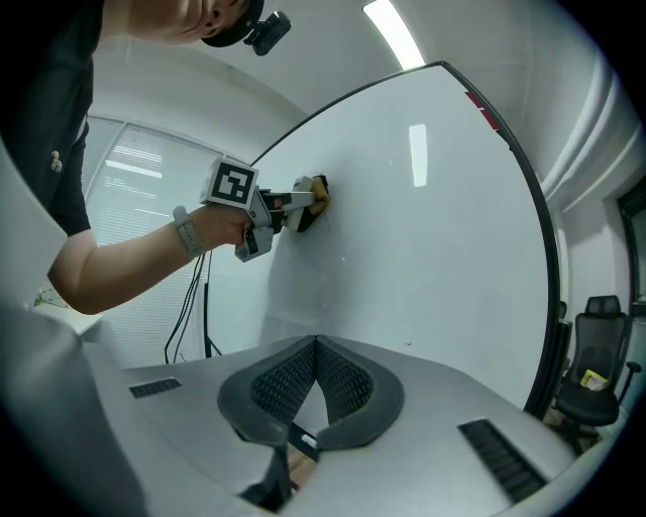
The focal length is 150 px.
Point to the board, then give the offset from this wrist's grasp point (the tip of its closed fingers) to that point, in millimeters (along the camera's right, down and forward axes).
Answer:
[434, 232], offset (155, -85, 67)

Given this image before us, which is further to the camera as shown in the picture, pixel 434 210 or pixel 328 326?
pixel 328 326

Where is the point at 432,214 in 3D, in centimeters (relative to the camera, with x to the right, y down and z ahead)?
(15.0, -5.8, 17.7)

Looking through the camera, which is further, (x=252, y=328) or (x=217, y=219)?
(x=252, y=328)

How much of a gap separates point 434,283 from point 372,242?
10.4cm

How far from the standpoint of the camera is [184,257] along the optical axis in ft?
0.617

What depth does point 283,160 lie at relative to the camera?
1.411 feet

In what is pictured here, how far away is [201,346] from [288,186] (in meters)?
1.336

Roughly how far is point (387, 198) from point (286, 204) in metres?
0.171

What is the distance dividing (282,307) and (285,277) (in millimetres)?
71

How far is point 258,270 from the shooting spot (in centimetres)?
41.6

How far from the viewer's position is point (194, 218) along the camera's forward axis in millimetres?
182

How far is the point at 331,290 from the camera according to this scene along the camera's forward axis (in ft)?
0.857

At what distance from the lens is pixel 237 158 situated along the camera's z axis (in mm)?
1315

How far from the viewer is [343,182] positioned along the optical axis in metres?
0.277

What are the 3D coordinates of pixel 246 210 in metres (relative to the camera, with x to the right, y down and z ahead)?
(-0.113, -0.070, 0.210)

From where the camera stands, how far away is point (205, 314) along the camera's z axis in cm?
73.1

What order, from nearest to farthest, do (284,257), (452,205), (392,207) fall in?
(452,205), (392,207), (284,257)
